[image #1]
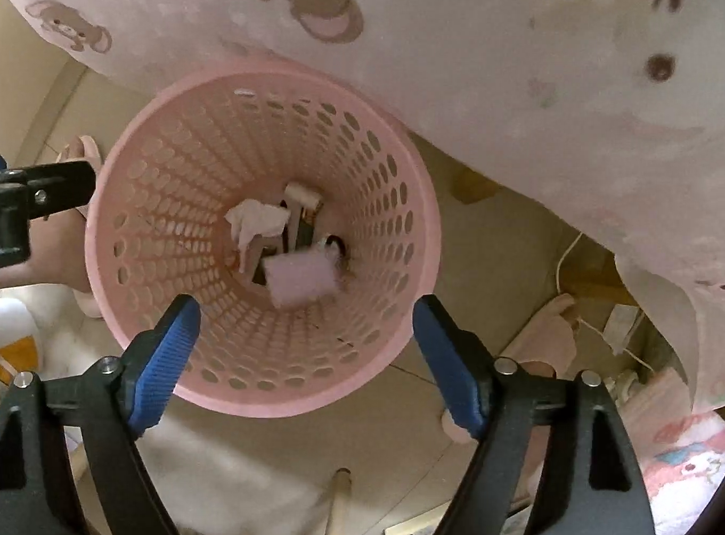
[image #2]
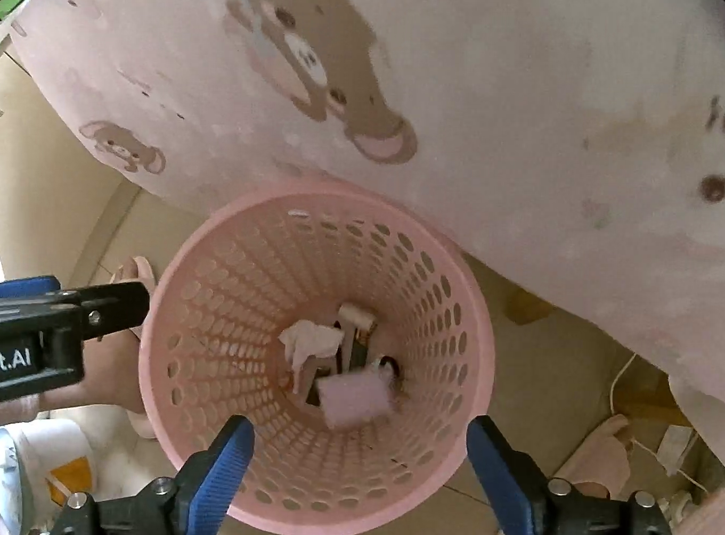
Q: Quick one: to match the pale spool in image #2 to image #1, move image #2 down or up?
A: up
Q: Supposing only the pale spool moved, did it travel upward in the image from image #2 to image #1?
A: yes
